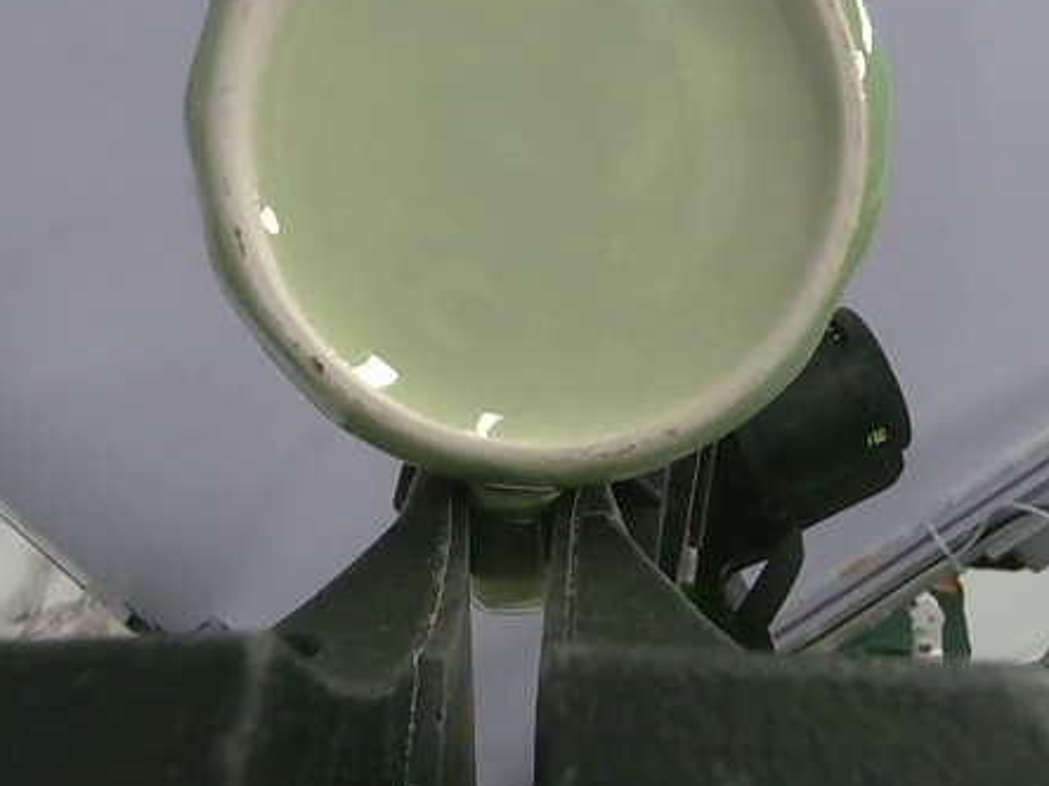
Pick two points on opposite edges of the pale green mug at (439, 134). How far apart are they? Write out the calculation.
Physical span ~ 7.3 cm
Opposite edges: (190, 134), (884, 134)
Apparent span = 884 - 190 = 694 px
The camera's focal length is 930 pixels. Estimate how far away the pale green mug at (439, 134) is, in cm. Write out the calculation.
Distance from the camera = focal length * physical span / apparent span = 930 * 7.3 / 694 = 9.8 cm
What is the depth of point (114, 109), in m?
0.615
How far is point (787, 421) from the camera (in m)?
0.313
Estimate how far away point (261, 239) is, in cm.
9.5
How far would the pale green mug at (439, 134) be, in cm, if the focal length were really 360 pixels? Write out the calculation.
Distance from the camera = focal length * physical span / apparent span = 360 * 7.3 / 694 = 3.8 cm
